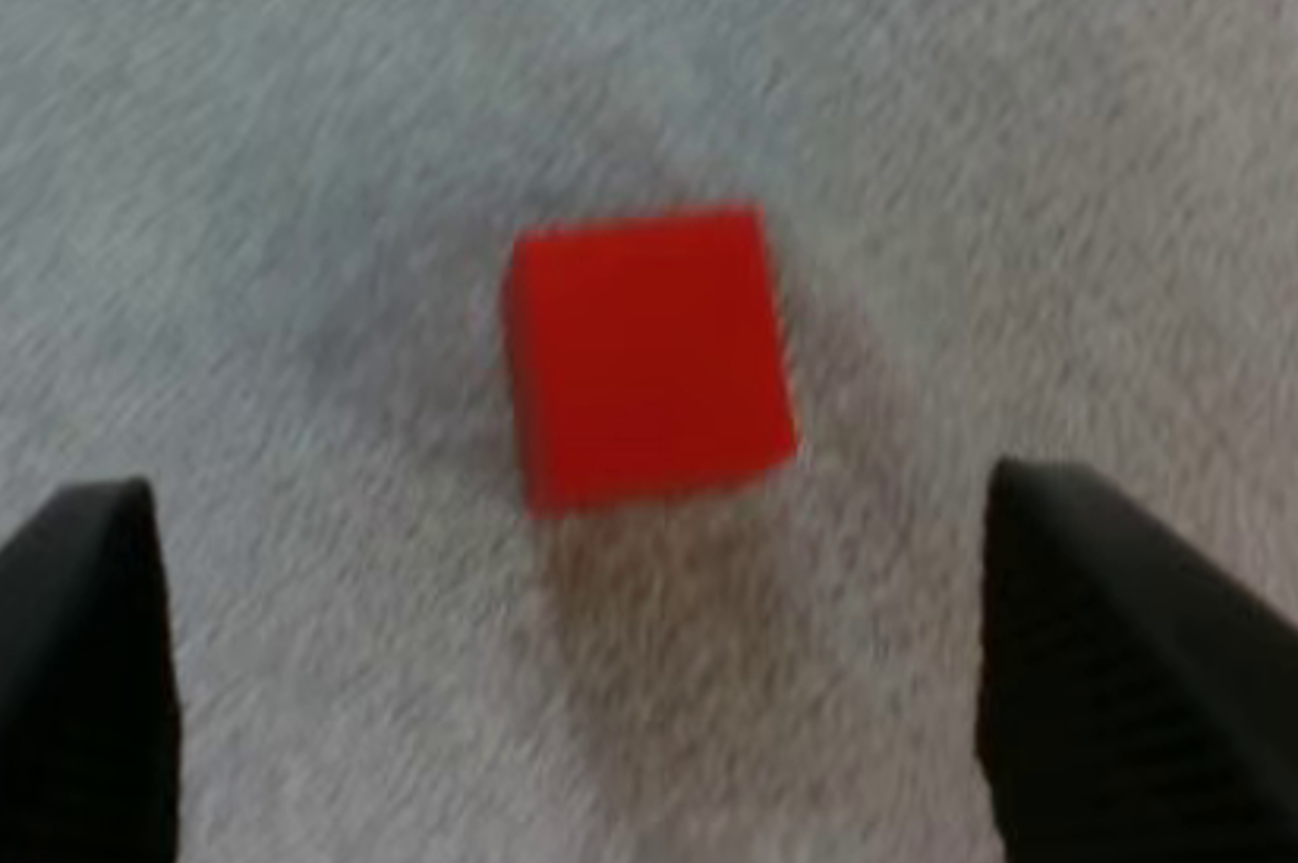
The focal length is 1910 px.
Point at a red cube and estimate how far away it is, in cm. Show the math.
Position in the image: (647, 354)
Edges: (627, 218), (666, 499)
Span in pixels = √((666 − 627)² + (499 − 218)²) = 284 px
Real span ≈ 4.0 cm
Depth = focal length × real span ÷ span in pixels = 1910 × 4.0 ÷ 284 = 26.9 cm
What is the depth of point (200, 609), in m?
0.292
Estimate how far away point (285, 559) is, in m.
0.295
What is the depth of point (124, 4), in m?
0.312
